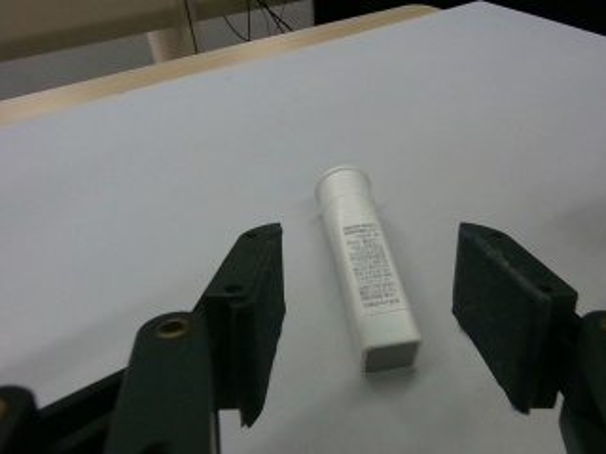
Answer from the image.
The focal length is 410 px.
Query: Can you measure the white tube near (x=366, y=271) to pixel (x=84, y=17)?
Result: 62 inches.
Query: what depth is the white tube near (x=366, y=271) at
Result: 6 inches.
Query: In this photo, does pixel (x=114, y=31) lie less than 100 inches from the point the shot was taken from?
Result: Yes.
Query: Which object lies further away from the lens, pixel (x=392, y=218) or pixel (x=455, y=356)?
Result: Pixel (x=392, y=218).
